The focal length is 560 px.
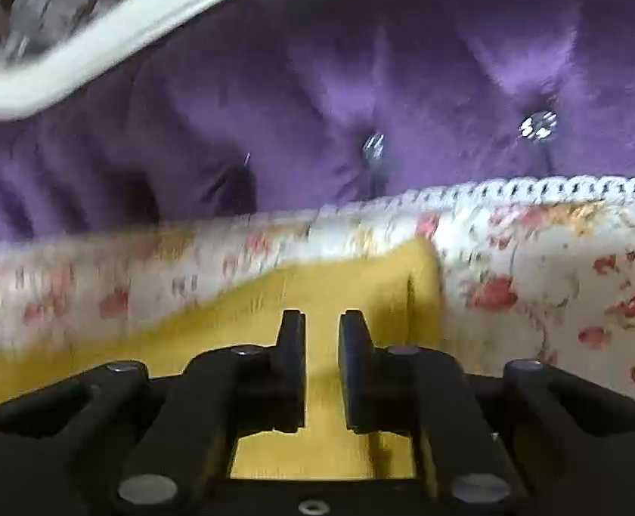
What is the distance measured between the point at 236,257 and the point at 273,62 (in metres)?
0.119

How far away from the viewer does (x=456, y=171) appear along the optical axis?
0.961 feet

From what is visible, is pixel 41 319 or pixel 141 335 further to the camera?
pixel 41 319

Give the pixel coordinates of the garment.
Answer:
(311, 297)

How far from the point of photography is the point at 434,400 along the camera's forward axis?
0.082 metres

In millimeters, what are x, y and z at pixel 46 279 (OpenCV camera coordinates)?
(-220, 21, 424)

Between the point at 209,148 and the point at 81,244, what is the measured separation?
15.6cm

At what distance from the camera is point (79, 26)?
0.426m

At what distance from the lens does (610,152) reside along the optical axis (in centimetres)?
25.3

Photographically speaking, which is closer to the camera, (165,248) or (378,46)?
(378,46)

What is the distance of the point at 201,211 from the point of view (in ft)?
1.288

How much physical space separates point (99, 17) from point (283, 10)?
200 mm

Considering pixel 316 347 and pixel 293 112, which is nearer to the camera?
pixel 316 347

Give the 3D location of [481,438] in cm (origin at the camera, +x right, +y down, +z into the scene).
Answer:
(2.1, 2.4, 7.0)

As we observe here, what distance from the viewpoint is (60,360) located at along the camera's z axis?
1.080 ft

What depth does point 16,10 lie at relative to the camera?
465mm

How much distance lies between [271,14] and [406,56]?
8.7 centimetres

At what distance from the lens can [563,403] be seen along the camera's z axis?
8.2cm
